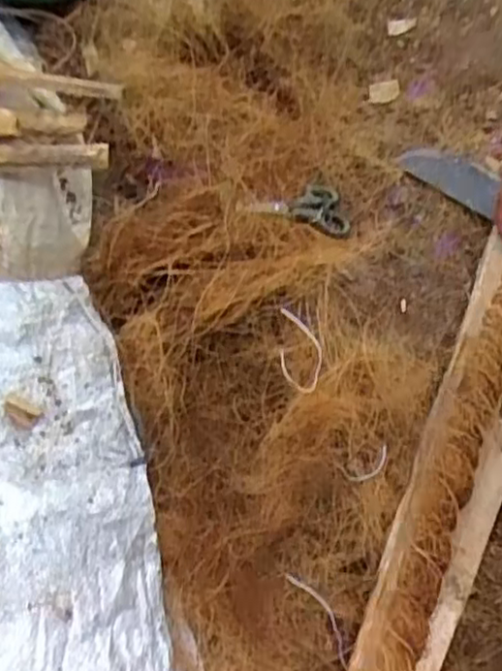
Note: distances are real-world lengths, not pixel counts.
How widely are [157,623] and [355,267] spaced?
1.201 ft

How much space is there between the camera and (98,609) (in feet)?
1.387

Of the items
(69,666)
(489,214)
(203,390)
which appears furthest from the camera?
(489,214)

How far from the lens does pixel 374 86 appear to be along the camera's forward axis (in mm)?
759

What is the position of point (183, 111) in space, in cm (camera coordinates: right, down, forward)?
(-5.9, -20.0, 65.2)

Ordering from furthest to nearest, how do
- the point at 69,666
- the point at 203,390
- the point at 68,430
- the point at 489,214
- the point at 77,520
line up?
the point at 489,214
the point at 203,390
the point at 68,430
the point at 77,520
the point at 69,666

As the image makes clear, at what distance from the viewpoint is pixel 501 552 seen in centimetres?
54.9

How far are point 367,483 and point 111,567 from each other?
21.4cm

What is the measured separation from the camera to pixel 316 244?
24.90 inches

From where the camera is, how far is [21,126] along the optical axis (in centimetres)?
54.0

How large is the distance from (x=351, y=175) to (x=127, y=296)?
0.276m

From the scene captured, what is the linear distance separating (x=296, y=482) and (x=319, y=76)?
0.428 meters

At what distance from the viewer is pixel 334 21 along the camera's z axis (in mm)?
769

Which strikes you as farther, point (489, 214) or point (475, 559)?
point (489, 214)

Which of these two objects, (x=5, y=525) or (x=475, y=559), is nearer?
(x=5, y=525)

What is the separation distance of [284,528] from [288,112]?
40.9cm

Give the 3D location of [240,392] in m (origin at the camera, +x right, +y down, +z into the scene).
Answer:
(-0.008, 0.047, 0.564)

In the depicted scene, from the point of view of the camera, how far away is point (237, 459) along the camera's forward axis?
0.549 m

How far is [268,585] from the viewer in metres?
0.538

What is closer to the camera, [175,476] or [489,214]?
[175,476]

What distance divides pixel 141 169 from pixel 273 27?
0.720ft

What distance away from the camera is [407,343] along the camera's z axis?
0.627 m

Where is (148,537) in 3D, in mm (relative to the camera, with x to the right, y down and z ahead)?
(-70, 139, 469)
